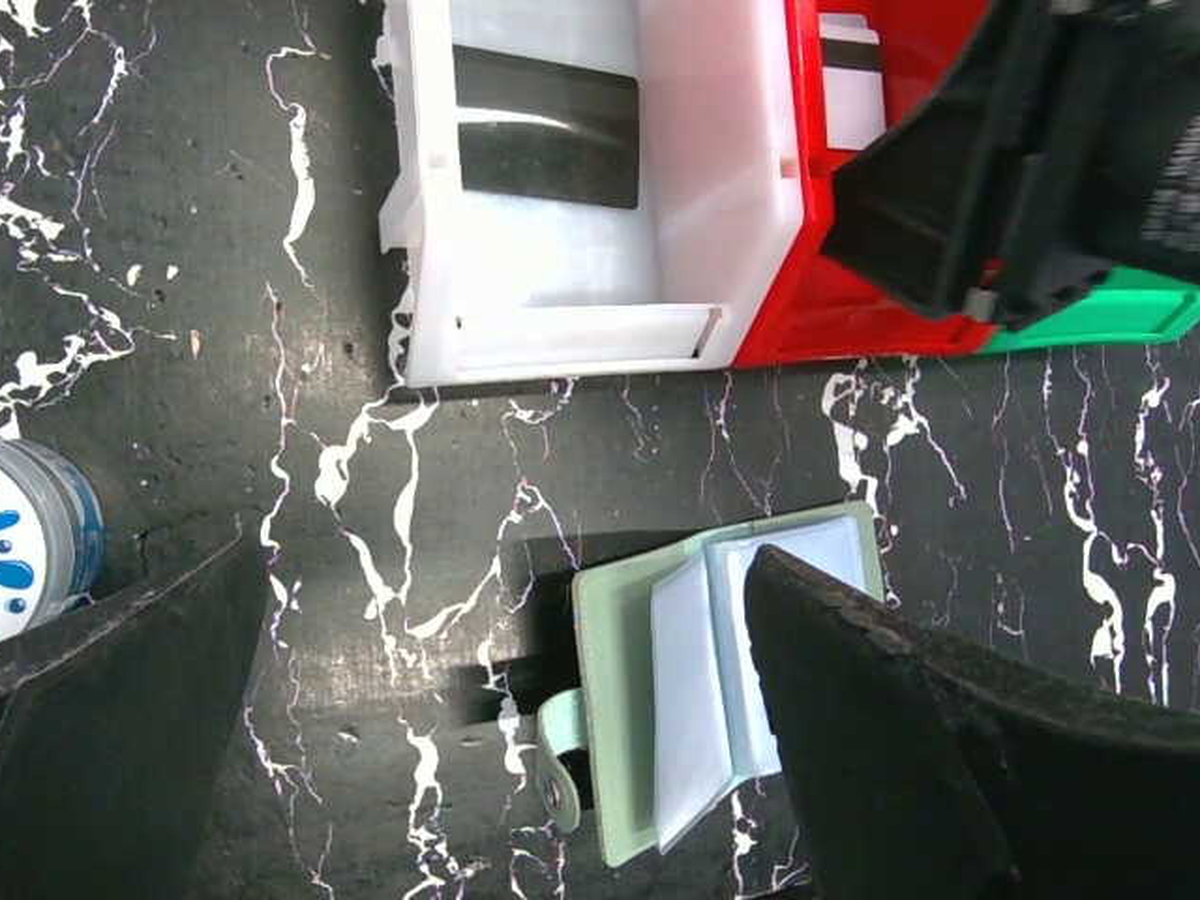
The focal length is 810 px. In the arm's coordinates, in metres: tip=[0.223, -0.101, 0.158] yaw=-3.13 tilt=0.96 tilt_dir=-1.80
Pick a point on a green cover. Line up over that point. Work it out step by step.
Green cover: at (1142, 308)
Going straight down, the gripper lands at: (371, 523)
Offset right in the image ~ 0.330 m
Offset up in the image ~ 0.092 m
Image right, in the arm's axes = (cos(yaw), sin(yaw)) = (cos(-3.13), sin(-3.13)) = (-1.000, -0.012)
Image up, in the arm's axes = (-sin(yaw), cos(yaw)) = (0.012, -1.000)
Move = offset right * image right + offset up * image up = 0.330 * (-1.000, -0.012) + 0.092 * (0.012, -1.000) = (-0.329, -0.096) m
Goal = tip + move = (0.223, -0.101) + (-0.329, -0.096) = (-0.106, -0.197) m
Distance to move = sqrt((-0.329)**2 + (-0.096)**2) = 0.343 m
Lined up before the move (within 0.02 m)? 0.343 >= 0.02, so no
